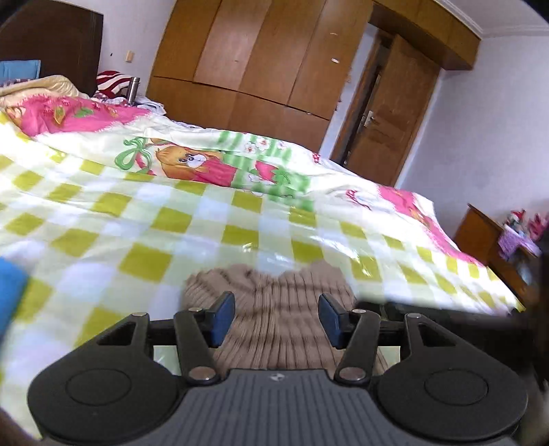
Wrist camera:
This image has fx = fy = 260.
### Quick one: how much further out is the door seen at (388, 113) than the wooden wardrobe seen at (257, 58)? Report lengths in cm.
57.4 centimeters.

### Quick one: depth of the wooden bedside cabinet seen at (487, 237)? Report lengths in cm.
Looks like 110.3 centimeters.

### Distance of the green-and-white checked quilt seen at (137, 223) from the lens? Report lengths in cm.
The depth is 32.8 centimeters.

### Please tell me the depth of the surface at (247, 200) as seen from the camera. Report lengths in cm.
47.4 centimeters, roughly.

